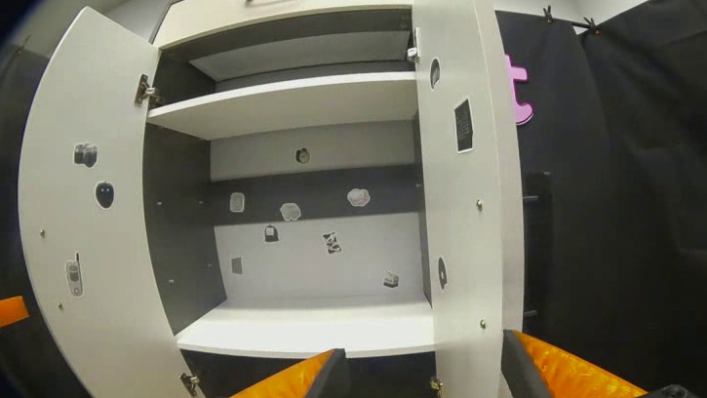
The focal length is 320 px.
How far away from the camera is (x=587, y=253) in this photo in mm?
355

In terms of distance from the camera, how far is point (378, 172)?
0.334 metres

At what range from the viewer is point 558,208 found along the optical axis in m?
0.368

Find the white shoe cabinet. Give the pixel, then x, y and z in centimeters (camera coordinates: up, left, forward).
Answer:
(298, 105), at (8.7, 4.8, 24.7)

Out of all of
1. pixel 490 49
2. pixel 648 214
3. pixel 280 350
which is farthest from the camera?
pixel 648 214

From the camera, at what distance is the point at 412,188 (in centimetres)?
33.1

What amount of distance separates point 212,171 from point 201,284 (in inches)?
5.38

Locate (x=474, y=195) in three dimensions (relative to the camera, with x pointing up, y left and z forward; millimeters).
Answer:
(2, -42, 102)

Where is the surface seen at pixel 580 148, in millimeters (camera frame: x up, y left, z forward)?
(89, -320, 357)

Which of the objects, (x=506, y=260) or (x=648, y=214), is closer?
(x=506, y=260)

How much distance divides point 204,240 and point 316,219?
127 mm

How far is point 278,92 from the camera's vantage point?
210 mm

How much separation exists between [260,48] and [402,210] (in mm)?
239

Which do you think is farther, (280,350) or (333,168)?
(333,168)

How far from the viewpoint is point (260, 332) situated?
238 mm

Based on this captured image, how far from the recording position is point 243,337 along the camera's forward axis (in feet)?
0.743

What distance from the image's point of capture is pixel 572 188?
0.362 metres

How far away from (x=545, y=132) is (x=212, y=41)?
425 mm
